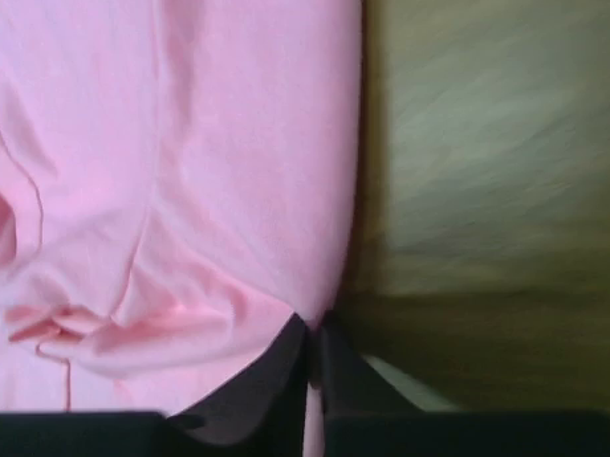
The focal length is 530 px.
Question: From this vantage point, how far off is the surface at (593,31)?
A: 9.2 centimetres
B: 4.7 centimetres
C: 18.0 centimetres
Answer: A

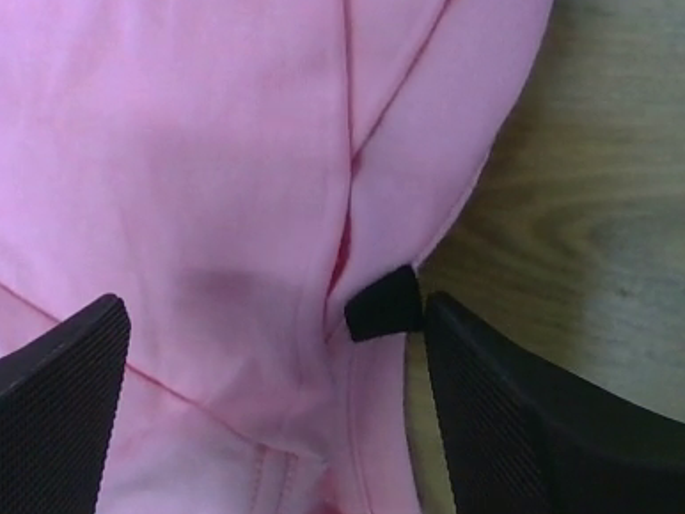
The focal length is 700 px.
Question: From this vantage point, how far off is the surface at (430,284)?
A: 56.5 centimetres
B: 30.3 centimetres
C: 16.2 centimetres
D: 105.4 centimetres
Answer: C

